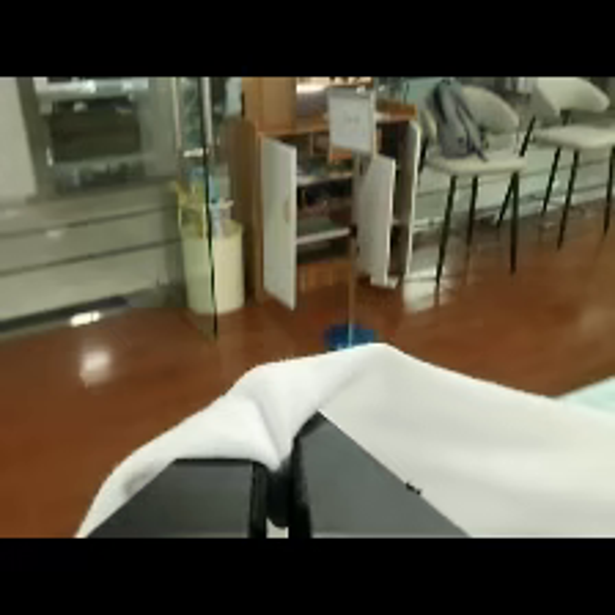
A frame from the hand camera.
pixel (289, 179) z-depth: 2.71 metres
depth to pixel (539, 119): 3.88 metres
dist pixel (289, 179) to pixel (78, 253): 0.97 metres
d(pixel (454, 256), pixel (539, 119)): 1.04 metres
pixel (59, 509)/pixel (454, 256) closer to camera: Pixel (59, 509)
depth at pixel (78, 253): 2.85 metres
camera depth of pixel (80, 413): 2.34 metres
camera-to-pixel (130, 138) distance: 2.75 metres
